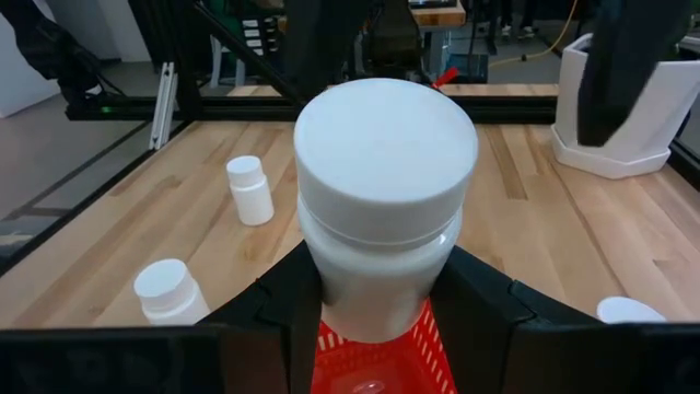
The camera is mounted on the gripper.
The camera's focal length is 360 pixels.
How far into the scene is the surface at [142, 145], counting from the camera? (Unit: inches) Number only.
23.2
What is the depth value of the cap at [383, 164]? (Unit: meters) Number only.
0.062
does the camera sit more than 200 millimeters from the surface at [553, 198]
Yes
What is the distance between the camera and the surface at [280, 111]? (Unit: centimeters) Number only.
63.0
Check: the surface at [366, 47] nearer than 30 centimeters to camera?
No
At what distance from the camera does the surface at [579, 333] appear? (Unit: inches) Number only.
1.9
